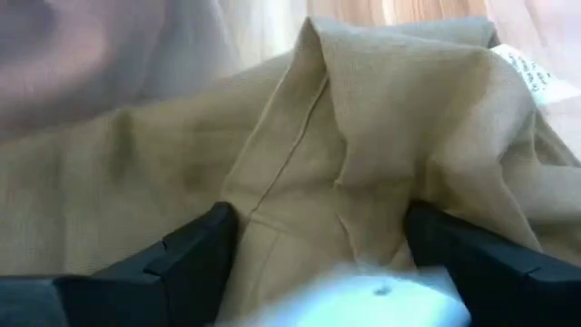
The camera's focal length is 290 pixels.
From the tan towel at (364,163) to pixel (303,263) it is 0.039 meters.
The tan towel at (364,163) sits 0.094 meters from the camera.
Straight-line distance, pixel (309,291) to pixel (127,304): 0.061 meters.
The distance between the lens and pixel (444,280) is 0.083 meters.
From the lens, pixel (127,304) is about 0.047 meters away.
